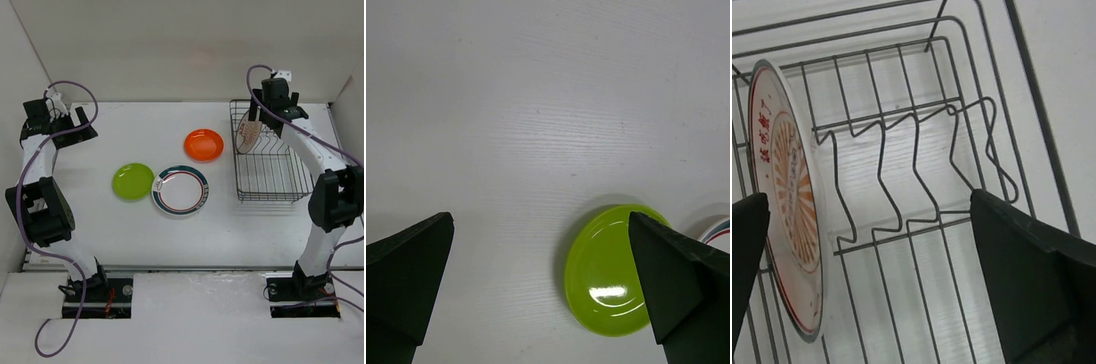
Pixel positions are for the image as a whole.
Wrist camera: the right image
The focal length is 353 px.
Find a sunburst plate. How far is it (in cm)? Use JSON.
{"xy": [786, 204], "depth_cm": 25.6}
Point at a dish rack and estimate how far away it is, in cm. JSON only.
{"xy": [1013, 70], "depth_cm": 35.5}
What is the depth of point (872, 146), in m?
0.33
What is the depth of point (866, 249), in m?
0.32
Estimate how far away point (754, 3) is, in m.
0.34
